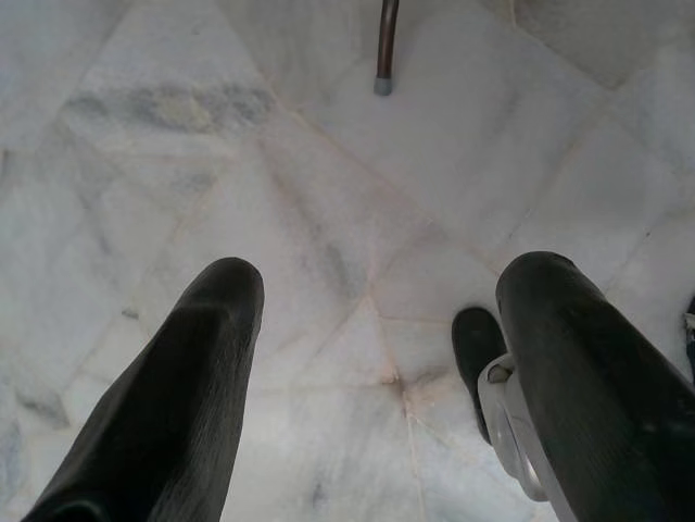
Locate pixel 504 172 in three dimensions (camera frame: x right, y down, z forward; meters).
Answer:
(0.208, -0.119, 0.593)

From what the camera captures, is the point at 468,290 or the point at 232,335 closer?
the point at 232,335

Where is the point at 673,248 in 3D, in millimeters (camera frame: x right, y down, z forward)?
(416, -16, 564)

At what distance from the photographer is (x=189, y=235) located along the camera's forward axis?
66.9 centimetres

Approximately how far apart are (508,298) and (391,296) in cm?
52.2

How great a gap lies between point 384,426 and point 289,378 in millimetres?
152

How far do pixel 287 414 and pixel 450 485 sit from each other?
0.808ft

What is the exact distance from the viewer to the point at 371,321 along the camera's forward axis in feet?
2.044

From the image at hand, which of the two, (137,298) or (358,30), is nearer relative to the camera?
(358,30)

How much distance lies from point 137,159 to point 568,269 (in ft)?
2.364

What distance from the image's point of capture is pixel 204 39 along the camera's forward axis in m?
0.666

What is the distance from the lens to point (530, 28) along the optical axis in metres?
0.589

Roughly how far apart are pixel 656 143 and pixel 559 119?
0.123m

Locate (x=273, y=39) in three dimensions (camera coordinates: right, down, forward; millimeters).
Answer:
(-112, -324, 646)

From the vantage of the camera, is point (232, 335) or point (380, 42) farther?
point (380, 42)

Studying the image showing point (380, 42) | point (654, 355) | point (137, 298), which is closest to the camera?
point (654, 355)

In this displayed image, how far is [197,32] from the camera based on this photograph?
66.9cm

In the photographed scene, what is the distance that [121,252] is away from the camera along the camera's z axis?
691 millimetres

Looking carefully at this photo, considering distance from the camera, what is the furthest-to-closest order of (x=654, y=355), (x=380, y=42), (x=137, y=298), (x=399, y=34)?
(x=137, y=298) → (x=399, y=34) → (x=380, y=42) → (x=654, y=355)

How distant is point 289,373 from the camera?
2.115 ft

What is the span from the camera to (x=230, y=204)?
0.658 metres

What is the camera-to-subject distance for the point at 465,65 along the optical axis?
1.971 ft

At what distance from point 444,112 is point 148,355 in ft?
1.973
